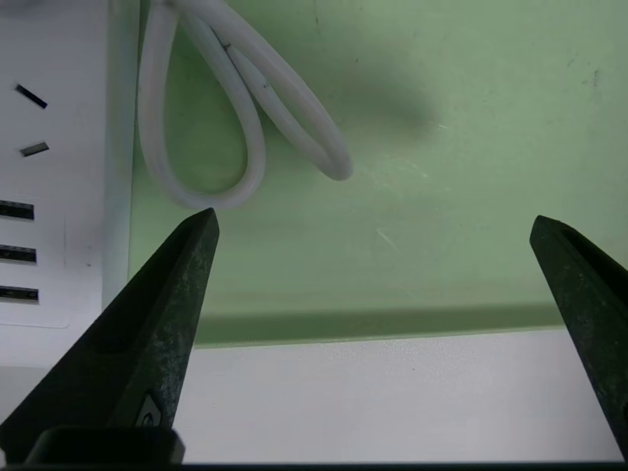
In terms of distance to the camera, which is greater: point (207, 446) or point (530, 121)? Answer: Point (207, 446)
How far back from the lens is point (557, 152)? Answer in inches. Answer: 6.7 in
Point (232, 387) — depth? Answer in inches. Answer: 7.9 in
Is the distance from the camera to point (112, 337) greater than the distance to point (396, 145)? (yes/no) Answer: No
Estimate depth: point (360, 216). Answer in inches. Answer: 6.7 in
